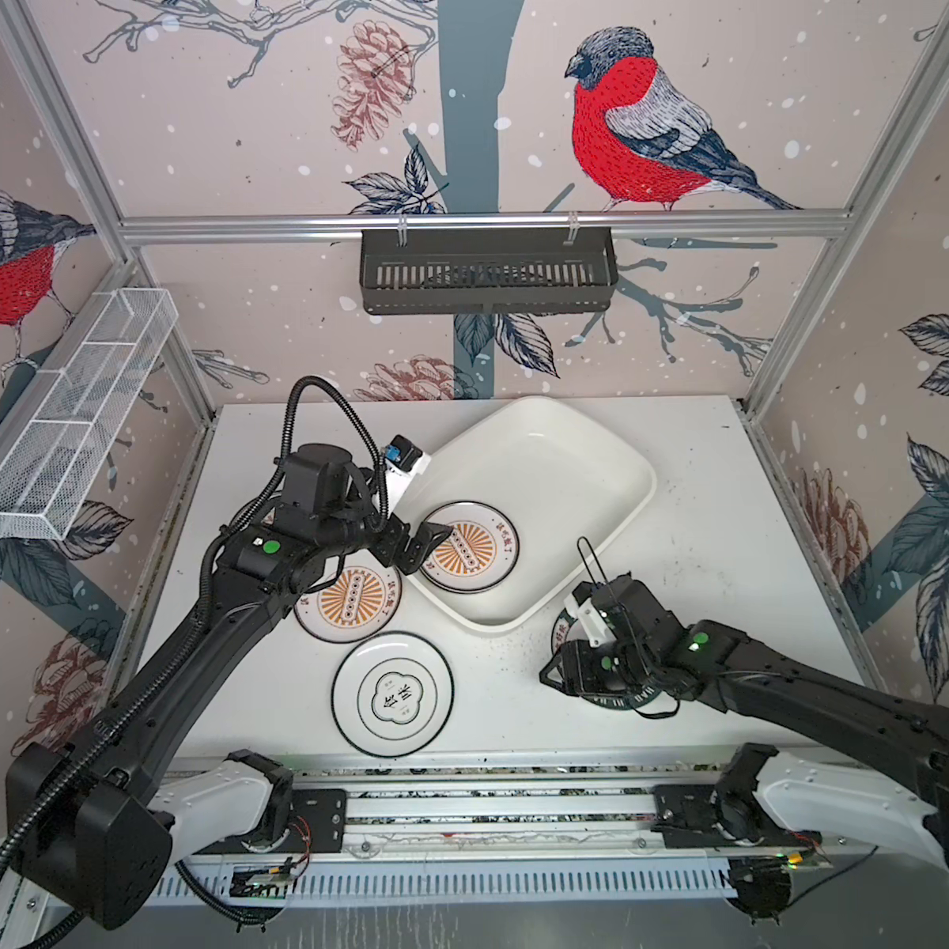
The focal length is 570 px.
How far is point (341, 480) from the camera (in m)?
0.597
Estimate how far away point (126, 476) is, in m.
1.005
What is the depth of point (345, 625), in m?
0.923
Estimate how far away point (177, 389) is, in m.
1.192
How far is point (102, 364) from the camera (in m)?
0.870
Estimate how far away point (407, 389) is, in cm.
124.7
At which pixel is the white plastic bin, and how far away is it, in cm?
(569, 485), 106.9 cm
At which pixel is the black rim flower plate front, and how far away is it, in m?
(393, 695), 0.850 m
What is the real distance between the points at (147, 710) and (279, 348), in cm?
85.6
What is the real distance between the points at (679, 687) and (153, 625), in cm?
79.7
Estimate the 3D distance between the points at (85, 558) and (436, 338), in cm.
71.7
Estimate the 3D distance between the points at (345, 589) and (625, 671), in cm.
47.2
